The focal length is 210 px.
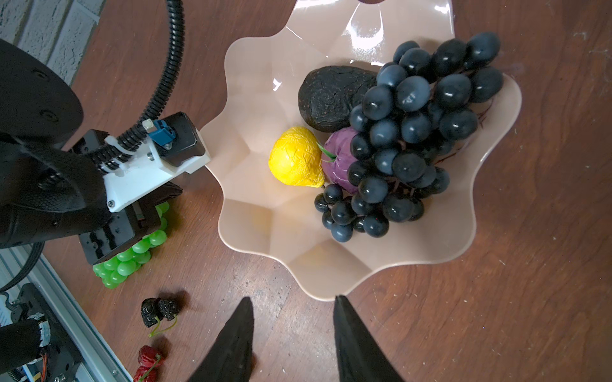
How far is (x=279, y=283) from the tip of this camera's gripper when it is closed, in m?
0.161

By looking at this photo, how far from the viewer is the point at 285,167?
20.2cm

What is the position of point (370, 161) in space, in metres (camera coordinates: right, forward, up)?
(0.055, 0.155, 0.017)

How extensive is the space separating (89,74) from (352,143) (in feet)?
1.860

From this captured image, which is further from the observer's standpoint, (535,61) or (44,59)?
(44,59)

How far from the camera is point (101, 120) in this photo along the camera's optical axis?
403 millimetres

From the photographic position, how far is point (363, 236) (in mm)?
188

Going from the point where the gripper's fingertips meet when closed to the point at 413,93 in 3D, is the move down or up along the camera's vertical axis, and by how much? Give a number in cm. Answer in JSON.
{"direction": "up", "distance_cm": 9.9}

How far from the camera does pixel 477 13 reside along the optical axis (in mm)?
210

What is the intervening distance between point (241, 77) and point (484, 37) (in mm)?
201

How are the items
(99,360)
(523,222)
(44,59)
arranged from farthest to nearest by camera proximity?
(44,59) > (99,360) > (523,222)

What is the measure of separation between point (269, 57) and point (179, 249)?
10.28 inches

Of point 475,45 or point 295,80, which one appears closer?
point 475,45

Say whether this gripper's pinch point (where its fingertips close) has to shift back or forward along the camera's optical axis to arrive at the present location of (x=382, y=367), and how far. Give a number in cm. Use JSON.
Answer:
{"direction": "back", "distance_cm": 3.6}

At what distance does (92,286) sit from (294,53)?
1.503ft

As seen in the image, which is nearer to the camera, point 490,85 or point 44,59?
point 490,85

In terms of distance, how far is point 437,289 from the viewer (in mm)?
195

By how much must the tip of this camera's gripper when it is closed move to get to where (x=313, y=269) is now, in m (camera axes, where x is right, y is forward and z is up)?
(0.017, 0.086, -0.015)

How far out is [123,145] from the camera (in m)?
0.164

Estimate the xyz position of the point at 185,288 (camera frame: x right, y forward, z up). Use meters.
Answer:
(-0.146, 0.290, -0.130)

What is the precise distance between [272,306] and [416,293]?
150 millimetres

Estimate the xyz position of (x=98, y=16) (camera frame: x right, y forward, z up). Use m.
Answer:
(-0.458, 0.501, 0.374)

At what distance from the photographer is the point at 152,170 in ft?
0.617

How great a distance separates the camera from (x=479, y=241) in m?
0.189

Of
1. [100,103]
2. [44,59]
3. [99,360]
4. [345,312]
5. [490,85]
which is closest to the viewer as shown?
[345,312]

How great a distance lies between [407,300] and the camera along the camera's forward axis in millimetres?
201

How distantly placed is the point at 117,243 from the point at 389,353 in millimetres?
277
